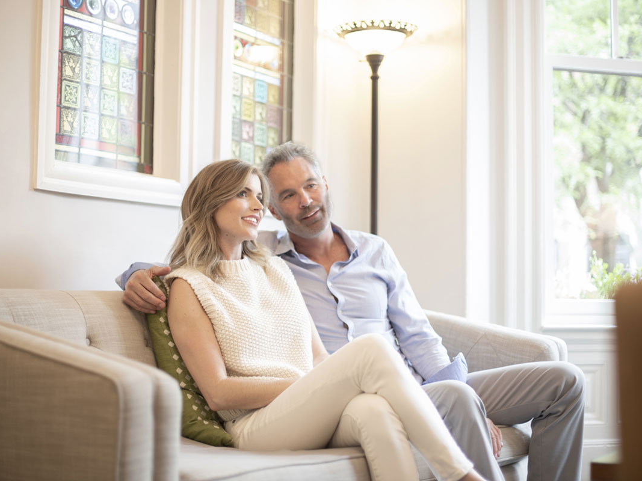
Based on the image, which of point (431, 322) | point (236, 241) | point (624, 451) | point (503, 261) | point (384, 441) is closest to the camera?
point (624, 451)

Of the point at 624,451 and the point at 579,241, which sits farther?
the point at 579,241

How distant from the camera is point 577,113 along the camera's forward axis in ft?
11.4

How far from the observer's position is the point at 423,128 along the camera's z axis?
318cm

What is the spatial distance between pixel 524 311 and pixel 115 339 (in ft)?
6.92

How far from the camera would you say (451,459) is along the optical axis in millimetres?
1409

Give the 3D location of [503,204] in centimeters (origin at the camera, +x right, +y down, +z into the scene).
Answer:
(87, -17, 325)

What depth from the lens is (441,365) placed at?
2146mm

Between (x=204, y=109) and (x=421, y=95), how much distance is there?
1124 mm

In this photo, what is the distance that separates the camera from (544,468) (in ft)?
6.22

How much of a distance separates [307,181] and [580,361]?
5.92ft

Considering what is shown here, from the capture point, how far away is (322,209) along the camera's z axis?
7.46ft

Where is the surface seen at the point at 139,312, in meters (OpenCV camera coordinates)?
(-0.49, 0.19, 1.84)

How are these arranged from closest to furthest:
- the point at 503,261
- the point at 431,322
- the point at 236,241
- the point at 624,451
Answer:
the point at 624,451
the point at 236,241
the point at 431,322
the point at 503,261

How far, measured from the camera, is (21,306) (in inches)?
63.0

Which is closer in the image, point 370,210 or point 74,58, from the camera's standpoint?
point 74,58

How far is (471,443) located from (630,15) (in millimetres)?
2730

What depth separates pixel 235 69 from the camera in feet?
9.16

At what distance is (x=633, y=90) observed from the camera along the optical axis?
3.51 meters

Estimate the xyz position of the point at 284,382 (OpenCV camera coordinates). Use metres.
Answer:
(-0.09, 0.35, 1.68)

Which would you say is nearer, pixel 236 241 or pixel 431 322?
pixel 236 241

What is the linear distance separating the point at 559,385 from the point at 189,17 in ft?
5.80

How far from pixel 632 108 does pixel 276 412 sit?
279 centimetres
